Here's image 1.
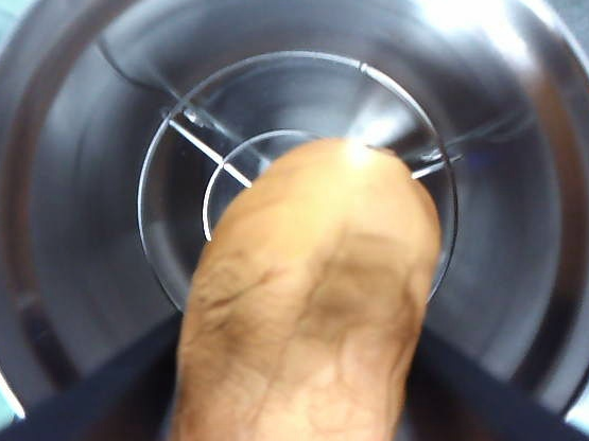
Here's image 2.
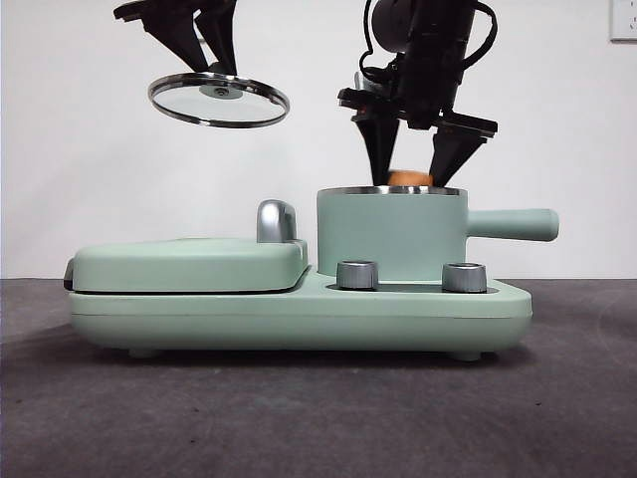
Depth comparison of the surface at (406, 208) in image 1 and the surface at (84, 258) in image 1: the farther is the surface at (84, 258) in image 1.
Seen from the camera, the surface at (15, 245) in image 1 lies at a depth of 0.126m.
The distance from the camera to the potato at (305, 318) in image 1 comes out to 0.080m.
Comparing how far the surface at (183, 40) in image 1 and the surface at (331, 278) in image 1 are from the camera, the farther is the surface at (183, 40) in image 1.
